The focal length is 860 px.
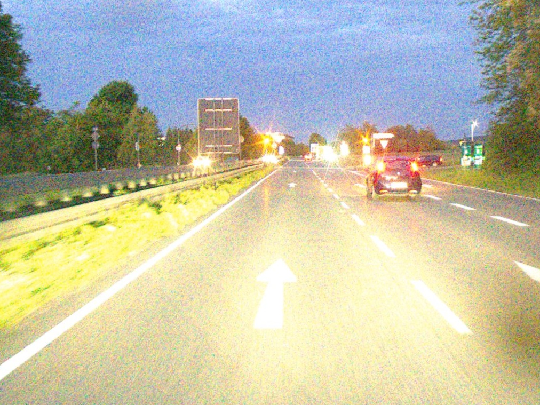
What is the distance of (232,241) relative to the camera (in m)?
15.7

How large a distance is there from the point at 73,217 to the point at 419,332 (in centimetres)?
684

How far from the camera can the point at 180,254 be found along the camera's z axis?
44.8 feet

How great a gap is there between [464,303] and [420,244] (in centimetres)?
629

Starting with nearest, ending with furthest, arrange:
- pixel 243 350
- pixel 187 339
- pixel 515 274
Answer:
pixel 243 350
pixel 187 339
pixel 515 274

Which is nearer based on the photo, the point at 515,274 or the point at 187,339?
the point at 187,339

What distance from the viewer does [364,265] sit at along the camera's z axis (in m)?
12.3

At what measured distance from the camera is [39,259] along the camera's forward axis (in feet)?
32.6

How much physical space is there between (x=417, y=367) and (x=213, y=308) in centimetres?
303

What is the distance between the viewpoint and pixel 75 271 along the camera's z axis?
10.4 metres

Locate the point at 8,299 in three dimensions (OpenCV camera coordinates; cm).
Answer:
(-233, 82, 785)

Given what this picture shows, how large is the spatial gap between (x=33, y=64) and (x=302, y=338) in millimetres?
46286

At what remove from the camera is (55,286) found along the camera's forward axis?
31.1 ft

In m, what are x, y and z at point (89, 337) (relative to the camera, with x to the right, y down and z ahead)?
(-1.53, 1.09, 7.45)

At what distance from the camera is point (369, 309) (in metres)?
8.82

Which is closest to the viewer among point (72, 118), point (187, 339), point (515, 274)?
point (187, 339)

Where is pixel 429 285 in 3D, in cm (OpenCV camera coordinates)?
(192, 95, 1039)

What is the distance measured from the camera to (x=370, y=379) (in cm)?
610

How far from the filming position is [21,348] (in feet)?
23.0

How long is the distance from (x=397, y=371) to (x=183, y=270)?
5.92 metres

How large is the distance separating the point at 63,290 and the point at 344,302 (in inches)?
120

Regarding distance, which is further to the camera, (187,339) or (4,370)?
(187,339)

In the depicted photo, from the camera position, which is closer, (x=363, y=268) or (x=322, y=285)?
(x=322, y=285)
